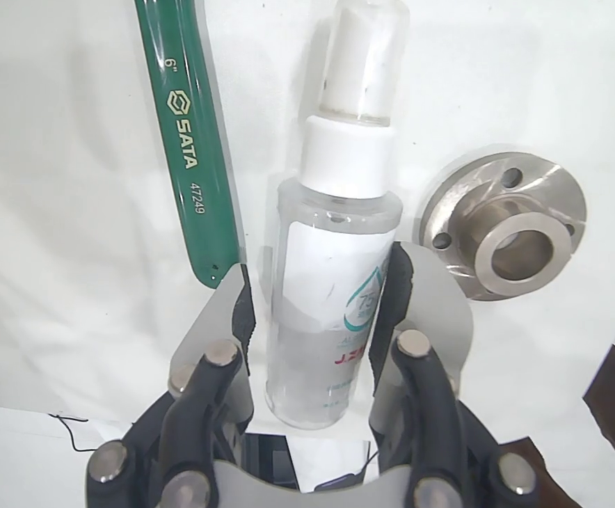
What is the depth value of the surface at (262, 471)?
Roughly 66 cm

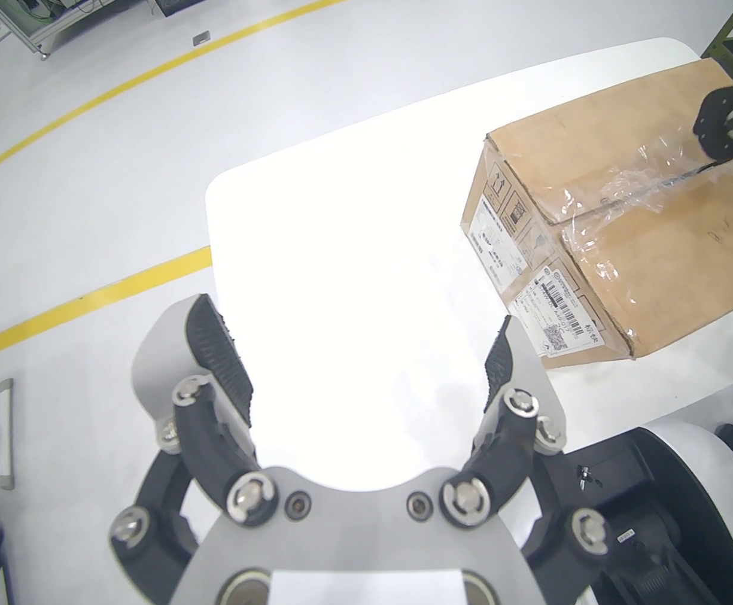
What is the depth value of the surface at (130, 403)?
Roughly 106 cm

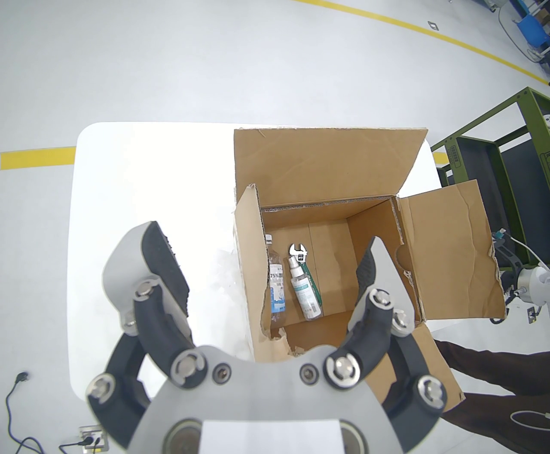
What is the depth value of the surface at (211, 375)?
Roughly 6 cm

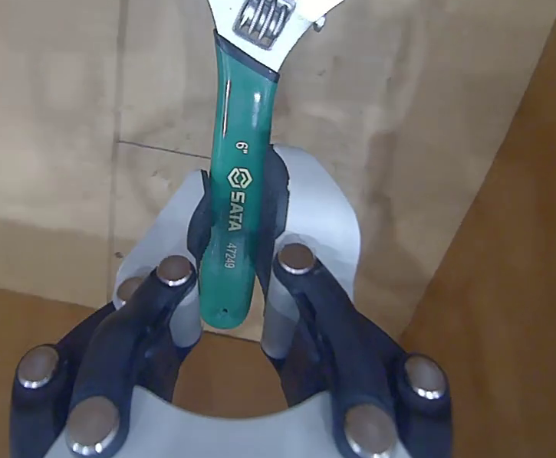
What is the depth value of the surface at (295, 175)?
Roughly 11 cm

